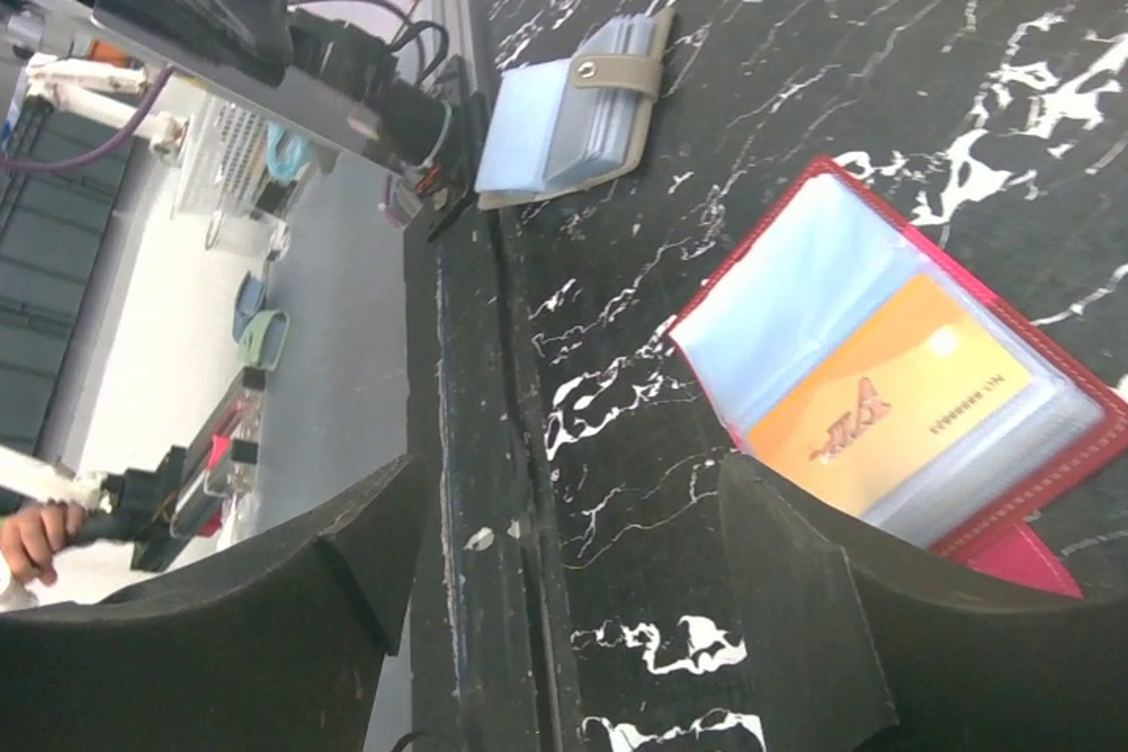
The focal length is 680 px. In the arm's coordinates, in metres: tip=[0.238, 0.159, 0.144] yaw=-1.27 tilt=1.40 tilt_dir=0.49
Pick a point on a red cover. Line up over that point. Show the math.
Red cover: at (1120, 426)
Going straight down, the gripper lands at: (862, 550)
Gap right in the picture ~ 0.081 m
Gap up in the picture ~ 0.019 m
Picture right, in the arm's axes = (cos(yaw), sin(yaw)) = (cos(-1.27), sin(-1.27)) = (0.296, -0.955)
Picture up, in the arm's axes = (-sin(yaw), cos(yaw)) = (0.955, 0.296)
Move = gap right * picture right + gap up * picture up = 0.081 * (0.296, -0.955) + 0.019 * (0.955, 0.296) = (0.042, -0.072) m
New position = tip + move = (0.238, 0.159) + (0.042, -0.072) = (0.280, 0.087) m
Distance to move = sqrt(0.042**2 + (-0.072)**2) = 0.083 m
Lined up before moving (within 0.02 m)? 0.083 >= 0.02, so no
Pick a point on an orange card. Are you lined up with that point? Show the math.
Orange card: at (909, 384)
Going straight down, the gripper lands at: (862, 550)
Gap right in the picture ~ 0.035 m
Gap up in the picture ~ 0.043 m
Picture right, in the arm's axes = (cos(yaw), sin(yaw)) = (cos(-1.27), sin(-1.27)) = (0.296, -0.955)
Picture up, in the arm's axes = (-sin(yaw), cos(yaw)) = (0.955, 0.296)
Move = gap right * picture right + gap up * picture up = 0.035 * (0.296, -0.955) + 0.043 * (0.955, 0.296) = (0.051, -0.021) m
New position = tip + move = (0.238, 0.159) + (0.051, -0.021) = (0.289, 0.138) m
Distance to move = sqrt(0.051**2 + (-0.021)**2) = 0.055 m
Lined up (within 0.02 m)? 0.055 >= 0.02, so no
